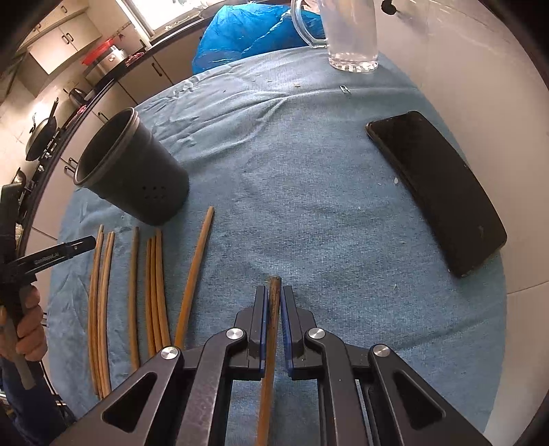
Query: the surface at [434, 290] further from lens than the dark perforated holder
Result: Nope
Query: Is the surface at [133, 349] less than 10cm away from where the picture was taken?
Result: Nope
